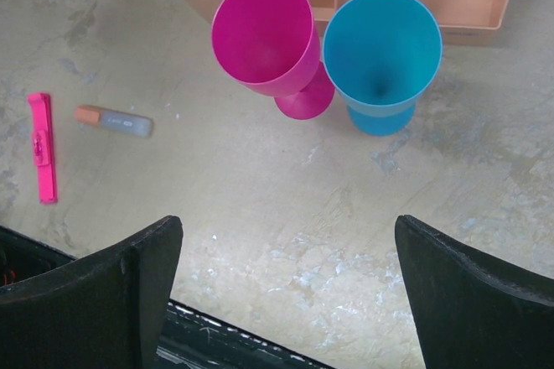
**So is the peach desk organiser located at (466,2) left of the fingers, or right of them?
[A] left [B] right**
B

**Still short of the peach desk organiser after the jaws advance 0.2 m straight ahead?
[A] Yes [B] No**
A

